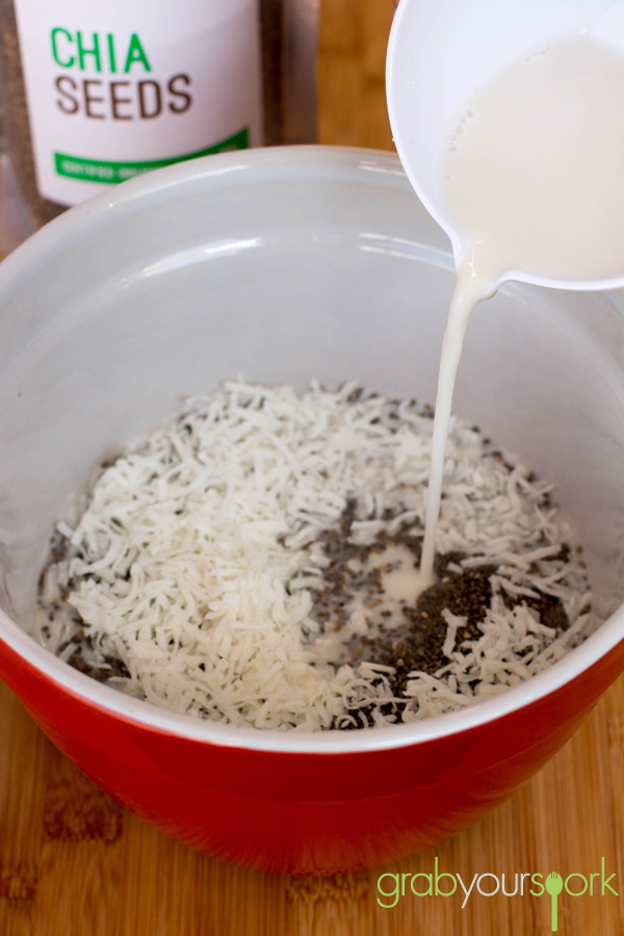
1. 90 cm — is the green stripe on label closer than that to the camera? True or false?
True
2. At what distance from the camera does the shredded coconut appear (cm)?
Maybe 42.8 cm.
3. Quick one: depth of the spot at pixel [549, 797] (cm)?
Depth: 39.4 cm.
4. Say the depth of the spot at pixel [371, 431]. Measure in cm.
It's about 46.3 cm away.
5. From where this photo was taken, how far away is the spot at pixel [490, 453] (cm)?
Somewhere near 46.1 cm.
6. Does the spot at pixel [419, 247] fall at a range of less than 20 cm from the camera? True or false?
False
